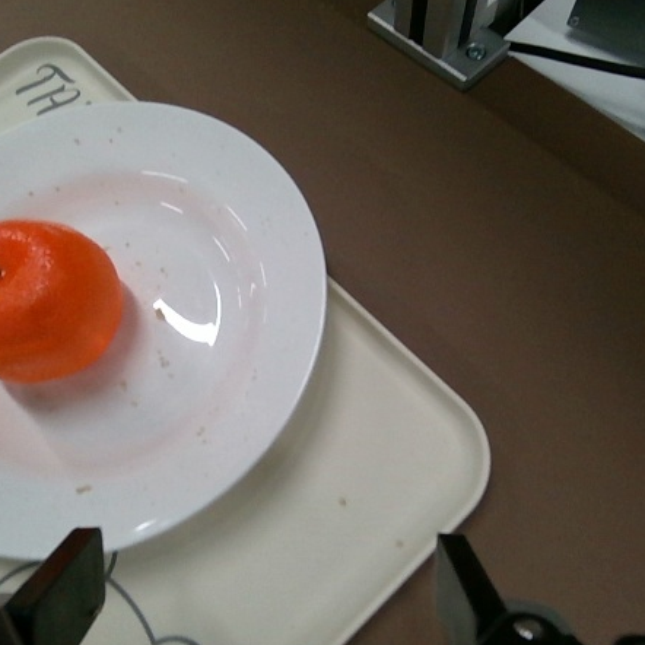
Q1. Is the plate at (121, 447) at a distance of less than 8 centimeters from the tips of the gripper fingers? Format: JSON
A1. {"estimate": false}

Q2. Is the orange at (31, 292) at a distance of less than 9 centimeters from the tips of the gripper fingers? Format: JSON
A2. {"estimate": false}

